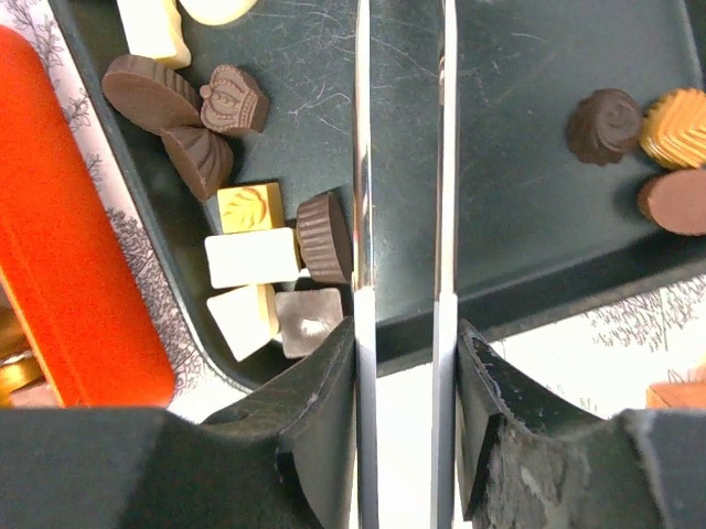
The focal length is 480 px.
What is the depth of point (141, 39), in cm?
17.5
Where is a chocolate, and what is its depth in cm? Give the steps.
Position in the image: (146, 90)
Edge pixels: (137, 125), (169, 69)
Size in the image = √((169 − 137)² + (125 − 69)²) = 64 px
True size ≈ 2.5 cm
Depth = focal length × true size / size in the image = 480 × 2.5 / 64 = 18.8 cm
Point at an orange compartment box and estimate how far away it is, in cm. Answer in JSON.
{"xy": [10, 160], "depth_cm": 16.7}
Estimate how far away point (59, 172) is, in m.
0.188
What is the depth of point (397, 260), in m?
0.206
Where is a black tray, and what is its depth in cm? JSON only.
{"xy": [562, 250], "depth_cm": 20.3}
